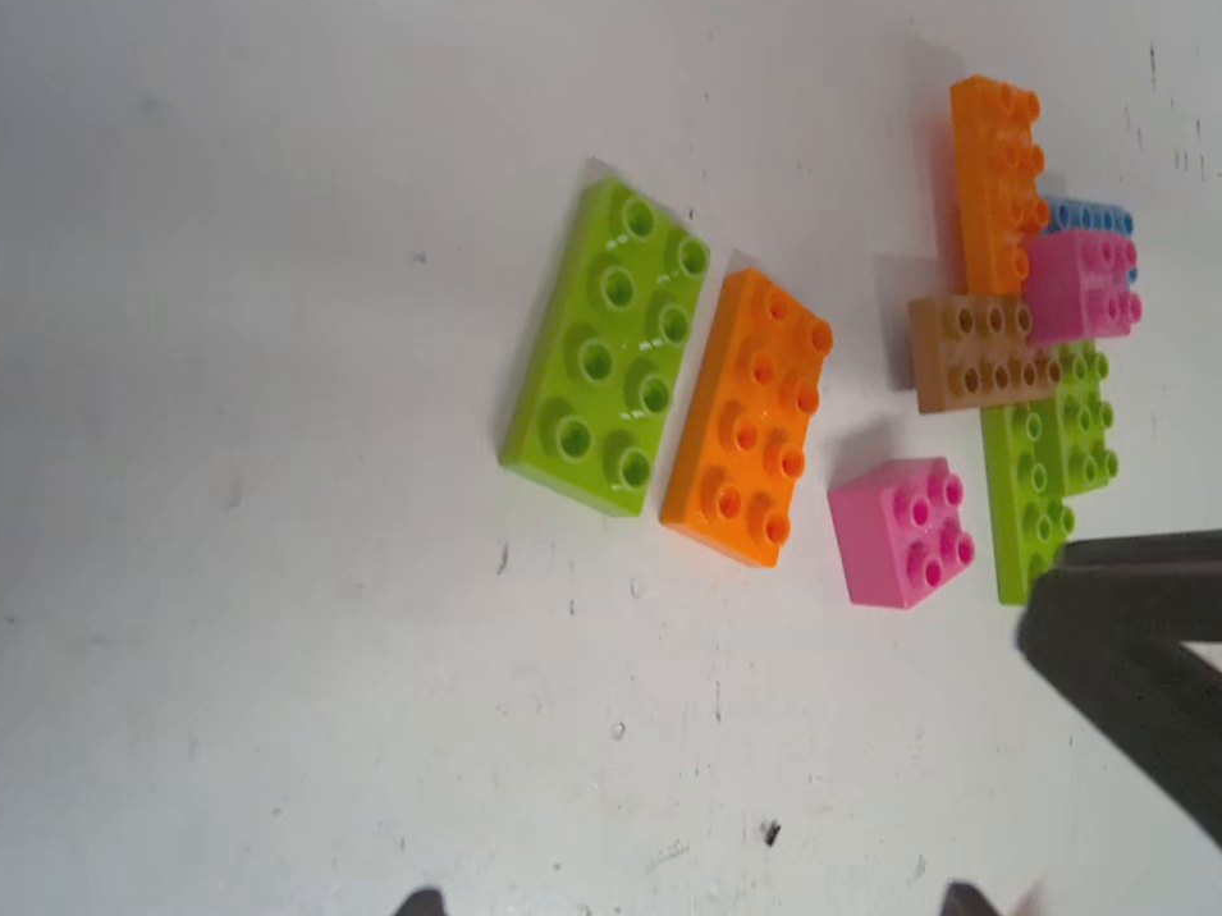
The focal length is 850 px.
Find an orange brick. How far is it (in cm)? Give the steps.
Pixel: (744, 445)
Opposite edges: (719, 549), (783, 291)
Span in pixels = √((783 − 719)² + (549 − 291)²) = 266 px
Physical span ≈ 6.4 cm
Distance = focal length × physical span / span in pixels = 850 × 6.4 / 266 = 20.5 cm
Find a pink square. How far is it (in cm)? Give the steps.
Pixel: (897, 509)
Opposite edges: (840, 546), (960, 523)
Span in pixels = √((960 − 840)² + (546 − 523)²) = 122 px
Physical span ≈ 3.5 cm
Distance = focal length × physical span / span in pixels = 850 × 3.5 / 122 = 24.4 cm
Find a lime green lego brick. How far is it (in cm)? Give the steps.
Pixel: (590, 418)
Opposite edges: (567, 494), (655, 206)
Span in pixels = √((655 − 567)² + (494 − 206)²) = 301 px
Physical span ≈ 6.3 cm
Distance = focal length × physical span / span in pixels = 850 × 6.3 / 301 = 17.8 cm
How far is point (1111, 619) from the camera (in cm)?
13.9
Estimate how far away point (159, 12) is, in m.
0.144
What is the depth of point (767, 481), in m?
0.213
